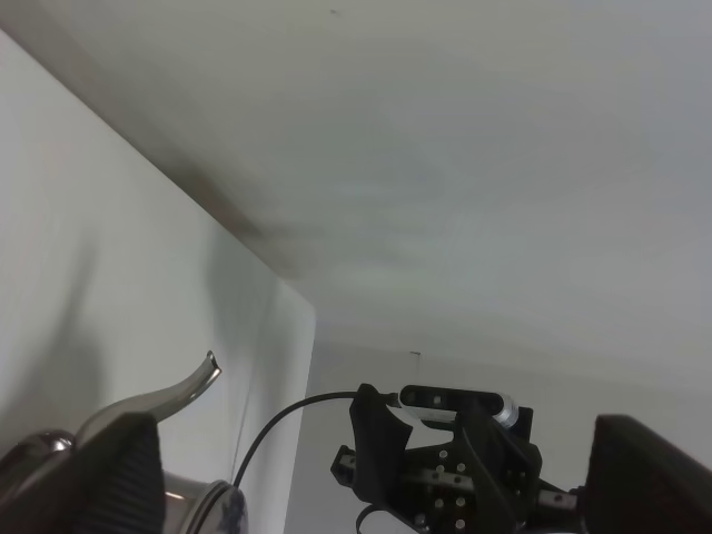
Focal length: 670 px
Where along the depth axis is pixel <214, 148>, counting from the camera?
about 0.464 m
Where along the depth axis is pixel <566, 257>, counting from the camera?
about 0.547 m
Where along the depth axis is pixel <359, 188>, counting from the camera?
about 0.487 m
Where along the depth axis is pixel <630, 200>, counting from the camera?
about 0.442 m
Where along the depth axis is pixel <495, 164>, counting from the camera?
about 0.423 m
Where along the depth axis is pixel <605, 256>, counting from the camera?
about 0.533 m
